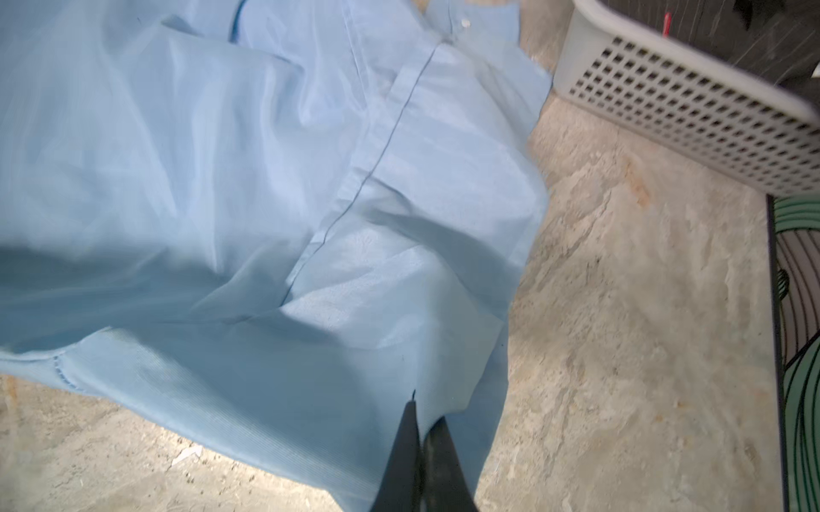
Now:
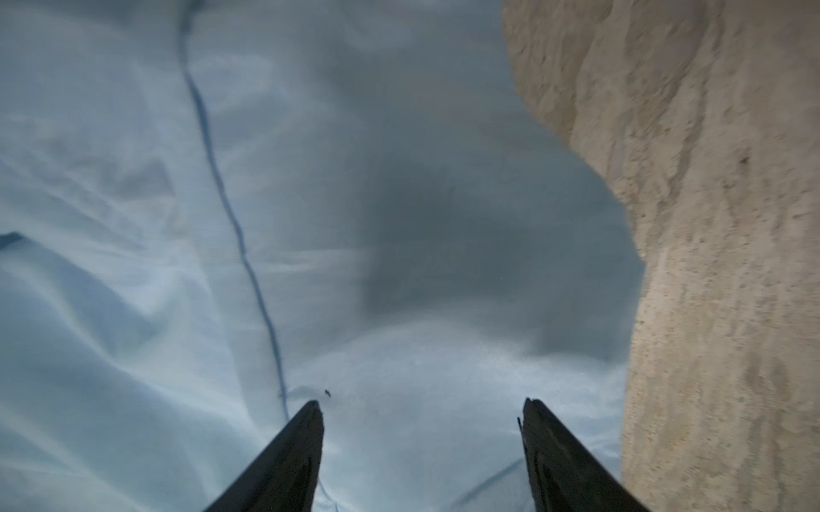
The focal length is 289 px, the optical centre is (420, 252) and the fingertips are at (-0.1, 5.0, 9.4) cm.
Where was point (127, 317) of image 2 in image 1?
[292, 115]
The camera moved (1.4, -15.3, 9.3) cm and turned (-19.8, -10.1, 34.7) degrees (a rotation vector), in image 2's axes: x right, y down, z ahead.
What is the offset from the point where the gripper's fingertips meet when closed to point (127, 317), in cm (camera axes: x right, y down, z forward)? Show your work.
In image 1: (292, 115)
Lens distortion: small, but non-square pixels can throw off triangulation
Estimated depth ≈ 15.2 cm
Right of the camera ≈ -15.6 cm
Down from the camera ≈ 3.2 cm
From the fingertips = (right, down, depth) − fingertips = (-15.6, 3.2, 15.2) − (-0.1, 5.0, 9.4) = (-15.5, -1.8, 5.8) cm
Would closing now pinch that exact spot? no
